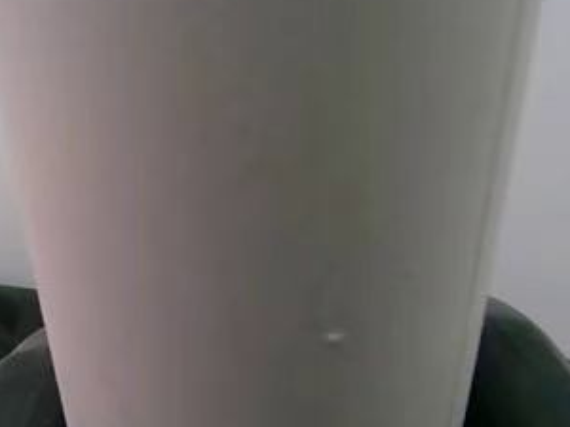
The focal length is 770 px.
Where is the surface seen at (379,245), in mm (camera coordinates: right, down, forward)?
(6, 2, 55)

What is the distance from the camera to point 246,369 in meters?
0.054

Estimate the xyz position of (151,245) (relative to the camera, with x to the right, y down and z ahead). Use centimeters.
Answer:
(-0.9, 0.2, 5.2)

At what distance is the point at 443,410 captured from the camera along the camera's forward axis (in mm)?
63

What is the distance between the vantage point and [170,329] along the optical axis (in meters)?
0.053

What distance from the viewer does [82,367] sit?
0.187 feet

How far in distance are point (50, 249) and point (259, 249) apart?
0.053 ft

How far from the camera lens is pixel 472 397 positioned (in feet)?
0.225

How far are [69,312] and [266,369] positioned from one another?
0.016m

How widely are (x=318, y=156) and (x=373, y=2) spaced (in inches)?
0.43

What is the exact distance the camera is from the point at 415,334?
58 mm

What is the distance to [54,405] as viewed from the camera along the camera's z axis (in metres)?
0.064

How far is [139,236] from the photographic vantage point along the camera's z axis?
0.172 feet

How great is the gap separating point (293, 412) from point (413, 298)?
12mm

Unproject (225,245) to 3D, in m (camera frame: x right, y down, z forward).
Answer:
(-0.004, 0.002, 0.052)

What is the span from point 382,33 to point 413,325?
21mm

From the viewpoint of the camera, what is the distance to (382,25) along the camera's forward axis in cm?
5.4
